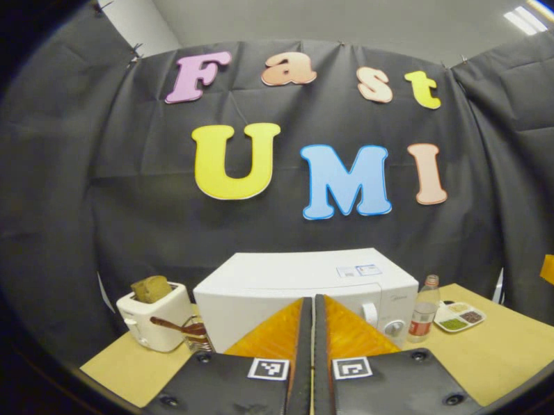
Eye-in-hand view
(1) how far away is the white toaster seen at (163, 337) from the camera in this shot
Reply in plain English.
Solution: The z-distance from the camera to the white toaster seen at (163, 337) is 437 millimetres.
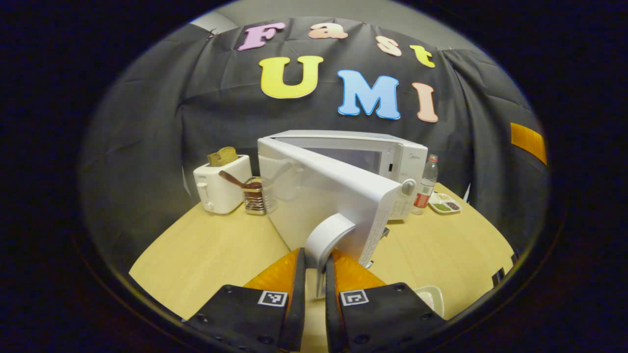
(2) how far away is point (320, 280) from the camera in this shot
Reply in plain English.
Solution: The z-distance from the camera to point (320, 280) is 117 millimetres.
